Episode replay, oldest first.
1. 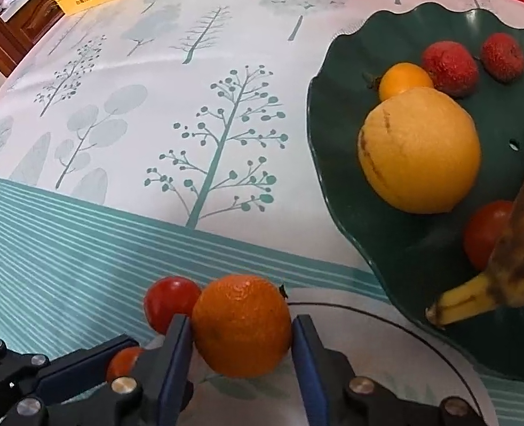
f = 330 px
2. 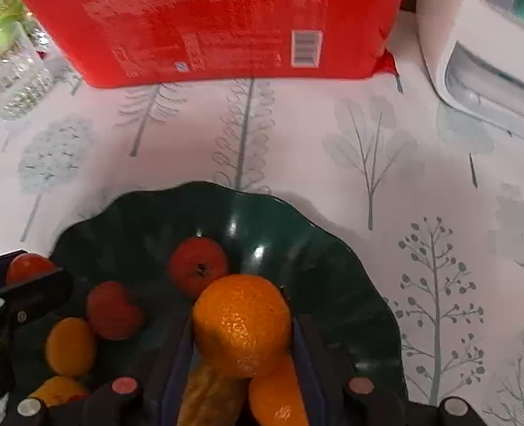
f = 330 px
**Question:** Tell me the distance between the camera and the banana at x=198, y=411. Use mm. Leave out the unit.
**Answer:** 119

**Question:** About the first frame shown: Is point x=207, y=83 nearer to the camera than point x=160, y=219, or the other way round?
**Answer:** point x=160, y=219

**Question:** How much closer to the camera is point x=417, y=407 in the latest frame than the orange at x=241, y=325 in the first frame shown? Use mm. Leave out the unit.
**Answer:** 36

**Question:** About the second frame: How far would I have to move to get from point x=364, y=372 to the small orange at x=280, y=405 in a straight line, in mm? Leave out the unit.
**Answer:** 53

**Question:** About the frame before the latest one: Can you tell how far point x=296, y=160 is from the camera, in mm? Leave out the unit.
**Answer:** 173

